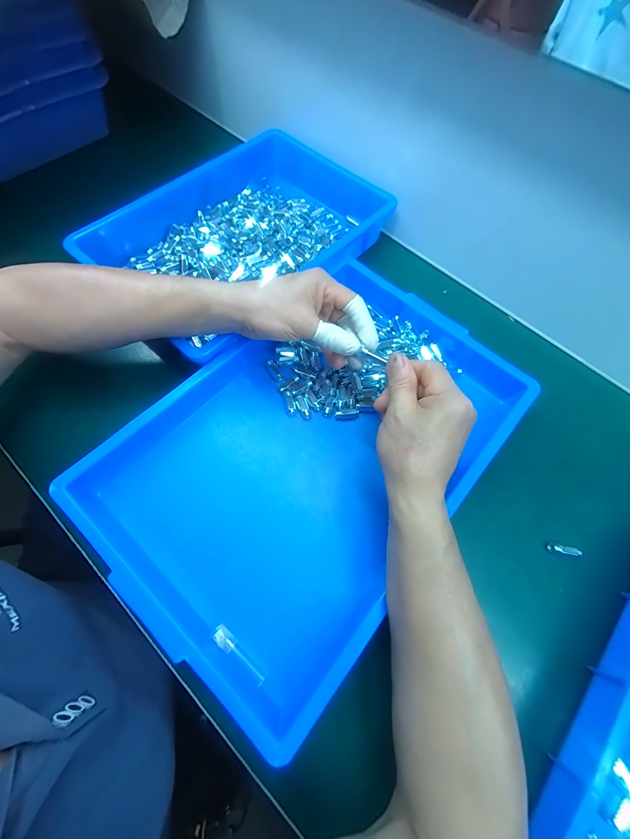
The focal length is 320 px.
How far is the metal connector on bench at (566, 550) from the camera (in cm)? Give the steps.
Endpoints: (545, 547), (582, 553)
True size ≈ 3.9 cm
Apparent size = √((582 − 545)² + (553 − 547)²) = 37 px
Depth = focal length × true size ÷ apparent size = 320 × 3.9 ÷ 37 = 33.7 cm
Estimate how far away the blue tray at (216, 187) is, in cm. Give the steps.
Endpoints: (177, 348), (392, 195)
True size ≈ 35.8 cm
Apparent size = √((392 − 177)² + (348 − 195)²) = 264 px
Depth = focal length × true size ÷ apparent size = 320 × 35.8 ÷ 264 = 43.4 cm
